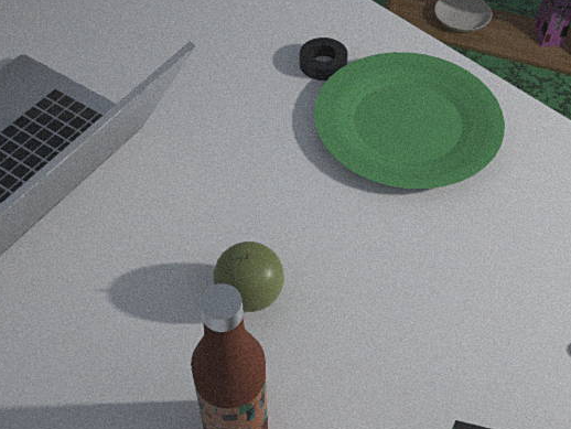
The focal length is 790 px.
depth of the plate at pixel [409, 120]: 98.5 cm
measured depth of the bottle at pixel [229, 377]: 60.8 cm
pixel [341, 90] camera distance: 100.6 cm
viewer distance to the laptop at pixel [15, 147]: 94.4 cm
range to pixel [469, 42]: 236.6 cm
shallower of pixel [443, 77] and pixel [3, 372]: pixel [3, 372]
